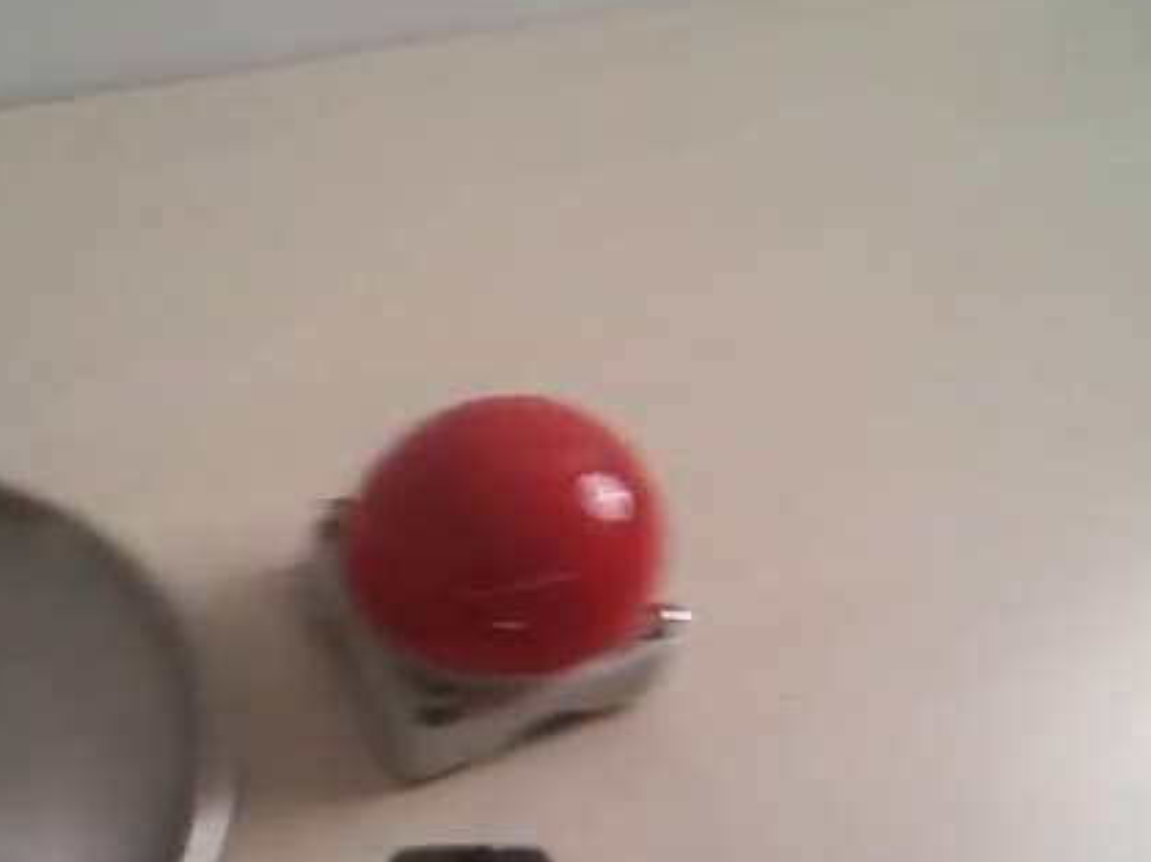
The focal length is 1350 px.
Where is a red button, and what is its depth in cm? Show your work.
Position in the image: (505, 530)
Edges: (342, 537), (662, 537)
Apparent size = 662 − 342 = 320 px
Physical size ≈ 8.5 cm
Distance from the camera = focal length × physical size / apparent size = 1350 × 8.5 / 320 = 35.9 cm
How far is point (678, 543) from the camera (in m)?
0.436
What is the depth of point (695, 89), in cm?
62.5
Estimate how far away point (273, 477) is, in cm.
42.5
